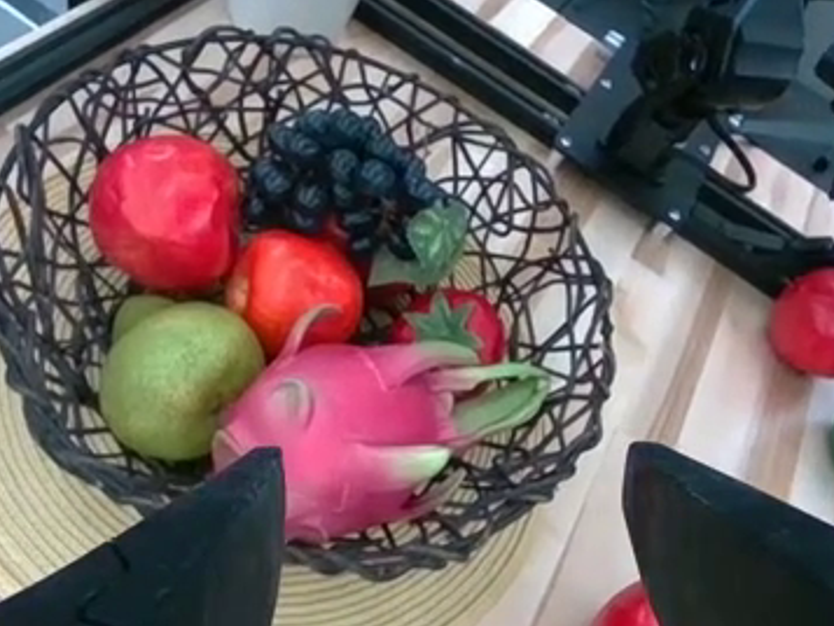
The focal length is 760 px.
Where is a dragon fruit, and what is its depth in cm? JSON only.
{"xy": [365, 421], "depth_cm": 32.4}
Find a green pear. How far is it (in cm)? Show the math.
Pixel: (183, 363)
Edge pixels: (130, 446), (219, 306)
Apparent size = √((219 - 130)² + (446 - 306)²) = 166 px
Physical size ≈ 7.7 cm
Distance = focal length × physical size / apparent size = 760 × 7.7 / 166 = 35.3 cm
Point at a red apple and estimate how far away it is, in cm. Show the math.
Pixel: (162, 197)
Edge pixels: (164, 136), (164, 290)
Apparent size = 290 - 136 = 154 px
Physical size ≈ 7.7 cm
Distance = focal length × physical size / apparent size = 760 × 7.7 / 154 = 38.0 cm
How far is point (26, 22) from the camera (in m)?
1.744
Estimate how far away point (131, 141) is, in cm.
38.5
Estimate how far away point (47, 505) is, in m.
0.374
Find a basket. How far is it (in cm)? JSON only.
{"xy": [225, 82], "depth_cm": 44.5}
